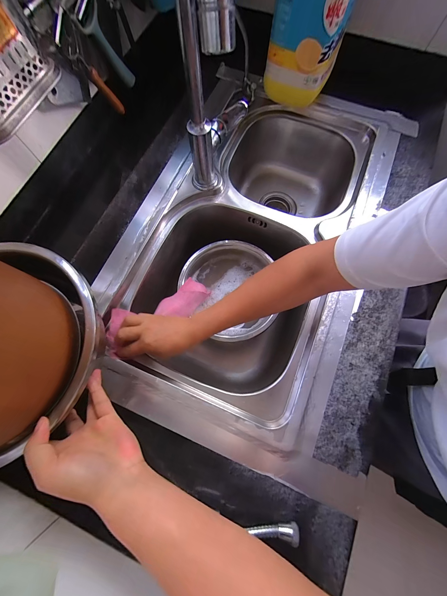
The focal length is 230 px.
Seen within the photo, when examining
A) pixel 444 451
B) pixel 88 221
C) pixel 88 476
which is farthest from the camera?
pixel 88 221

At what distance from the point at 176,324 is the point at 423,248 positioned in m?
0.310

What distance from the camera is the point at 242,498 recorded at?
33.9 cm

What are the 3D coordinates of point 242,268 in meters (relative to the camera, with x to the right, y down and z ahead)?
(0.049, -0.075, 0.584)

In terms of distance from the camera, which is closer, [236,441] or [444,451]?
[444,451]

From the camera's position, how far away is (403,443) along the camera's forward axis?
0.442 meters

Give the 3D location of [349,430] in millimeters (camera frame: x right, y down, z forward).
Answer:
(195, 205, 358)

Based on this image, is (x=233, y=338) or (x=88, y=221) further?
(x=88, y=221)

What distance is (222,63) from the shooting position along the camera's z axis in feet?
1.875

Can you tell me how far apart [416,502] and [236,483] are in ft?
1.121

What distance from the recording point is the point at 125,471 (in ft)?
0.750

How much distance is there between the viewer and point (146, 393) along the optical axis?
37.6 cm

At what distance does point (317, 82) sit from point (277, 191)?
0.851 ft

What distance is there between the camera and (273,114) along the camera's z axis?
57.1cm

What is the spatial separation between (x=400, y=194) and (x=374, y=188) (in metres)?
0.052

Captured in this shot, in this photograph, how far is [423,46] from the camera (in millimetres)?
518

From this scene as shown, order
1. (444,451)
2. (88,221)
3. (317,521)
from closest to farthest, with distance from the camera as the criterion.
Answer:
1. (444,451)
2. (317,521)
3. (88,221)

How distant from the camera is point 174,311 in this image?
45.7 cm

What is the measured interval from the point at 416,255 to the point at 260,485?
0.357 metres

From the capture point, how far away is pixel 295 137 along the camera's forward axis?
633 millimetres

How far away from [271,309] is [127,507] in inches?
10.73

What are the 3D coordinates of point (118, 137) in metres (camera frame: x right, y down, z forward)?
(-0.243, -0.373, 0.536)

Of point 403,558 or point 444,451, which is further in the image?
point 403,558
